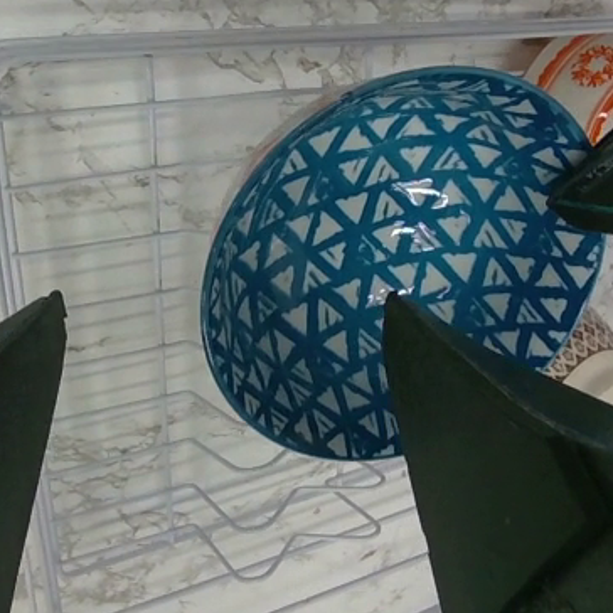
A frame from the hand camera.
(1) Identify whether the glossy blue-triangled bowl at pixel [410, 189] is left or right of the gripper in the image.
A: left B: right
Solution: B
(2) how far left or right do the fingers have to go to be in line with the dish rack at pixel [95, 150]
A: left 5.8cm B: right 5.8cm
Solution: A
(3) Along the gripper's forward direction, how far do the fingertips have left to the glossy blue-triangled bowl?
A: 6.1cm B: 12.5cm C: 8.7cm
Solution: A
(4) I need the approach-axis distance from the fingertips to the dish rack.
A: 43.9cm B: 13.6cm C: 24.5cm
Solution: B
